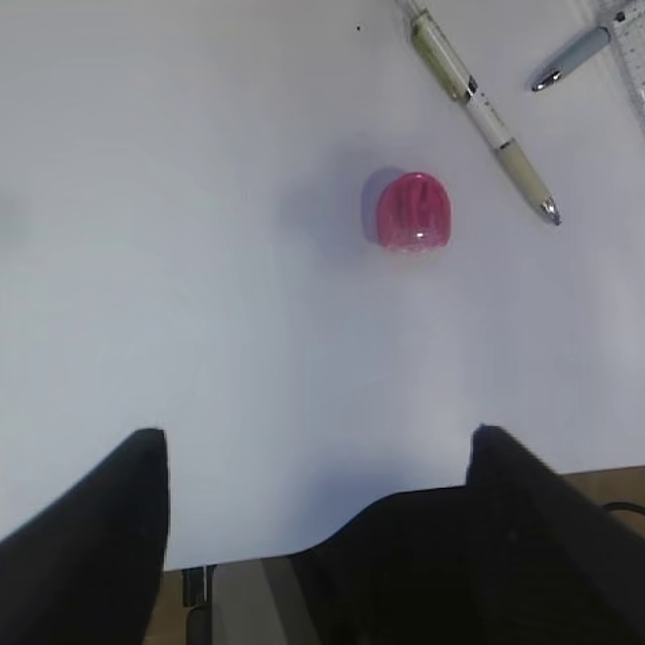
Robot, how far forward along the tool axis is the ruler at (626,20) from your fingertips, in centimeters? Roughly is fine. 31 cm ahead.
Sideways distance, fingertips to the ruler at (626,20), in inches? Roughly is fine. Probably 7 in right.
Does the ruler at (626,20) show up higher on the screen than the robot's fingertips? Yes.
